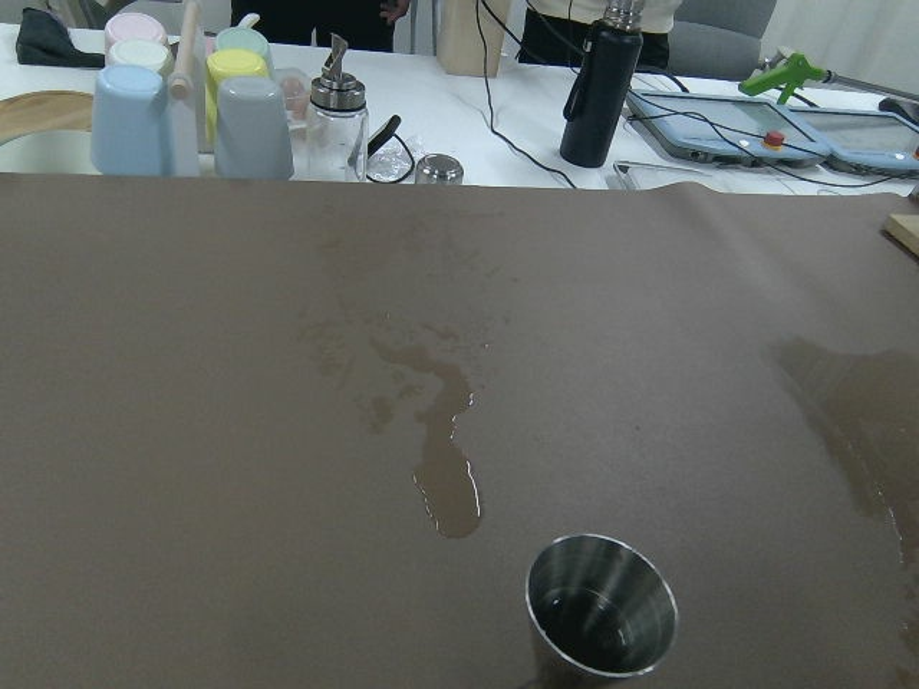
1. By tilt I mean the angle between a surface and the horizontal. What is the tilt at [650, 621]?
Approximately 71°
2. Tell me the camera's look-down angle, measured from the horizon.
Approximately 40°
